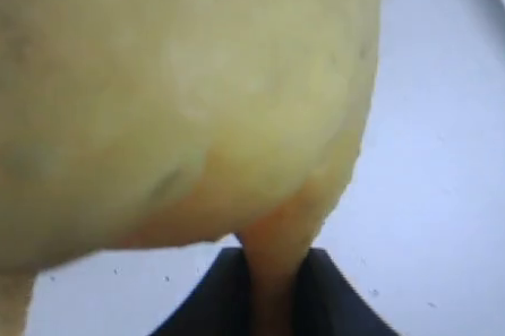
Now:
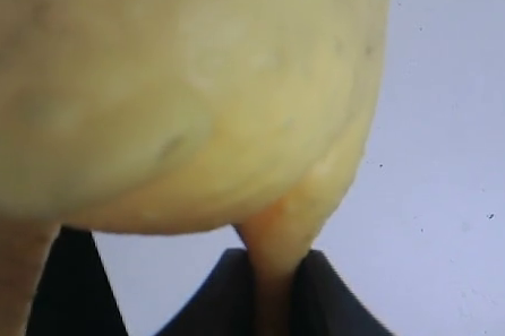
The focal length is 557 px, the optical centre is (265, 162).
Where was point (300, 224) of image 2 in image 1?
moved
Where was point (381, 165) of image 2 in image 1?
hidden
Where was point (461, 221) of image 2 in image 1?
hidden
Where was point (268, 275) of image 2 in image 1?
moved
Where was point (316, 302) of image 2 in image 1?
on the gripper
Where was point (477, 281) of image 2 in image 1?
out of view
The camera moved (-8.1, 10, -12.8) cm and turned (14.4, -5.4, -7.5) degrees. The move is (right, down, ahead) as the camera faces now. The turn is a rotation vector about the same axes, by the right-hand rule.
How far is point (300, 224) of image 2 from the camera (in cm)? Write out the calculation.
In image 1: it moved, so can't triangulate
Estimated depth ≈ 10.4 cm
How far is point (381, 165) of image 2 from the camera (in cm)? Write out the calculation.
In image 1: hidden, so can't triangulate
Estimated depth ≈ 36.1 cm
